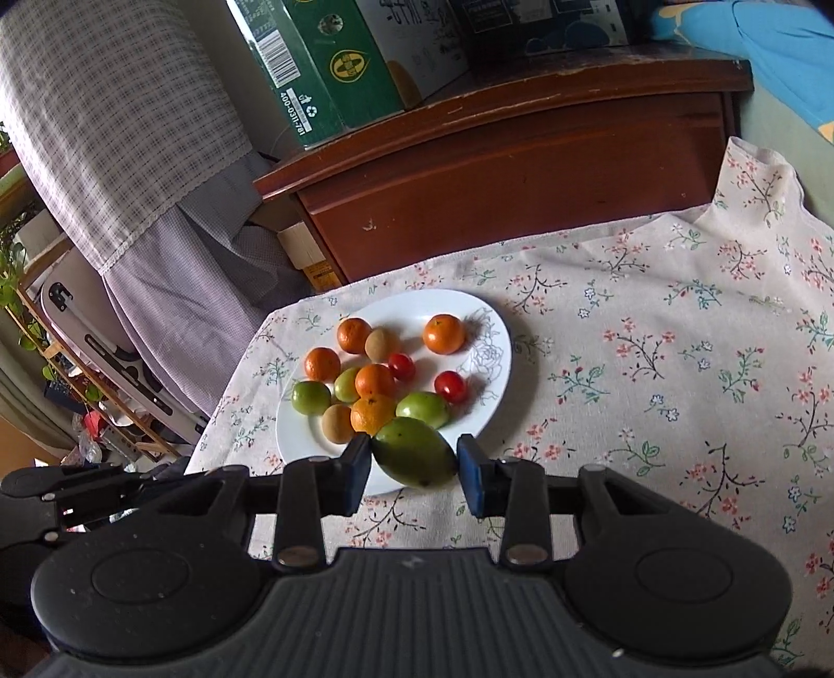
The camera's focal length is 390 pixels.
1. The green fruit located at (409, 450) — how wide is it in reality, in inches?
1.2 inches
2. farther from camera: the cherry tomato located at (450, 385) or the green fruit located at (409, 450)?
The cherry tomato
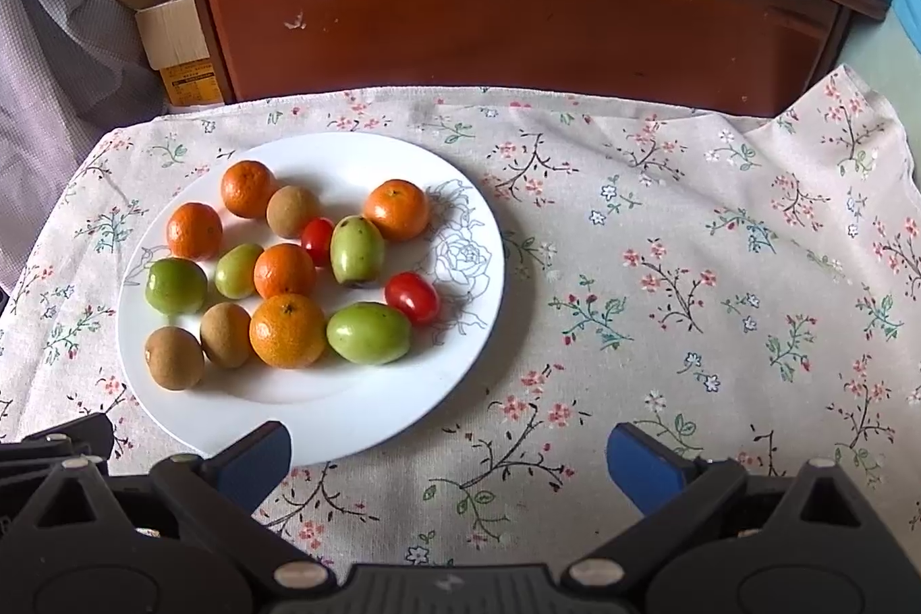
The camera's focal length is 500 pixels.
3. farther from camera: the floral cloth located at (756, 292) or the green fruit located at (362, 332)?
The floral cloth
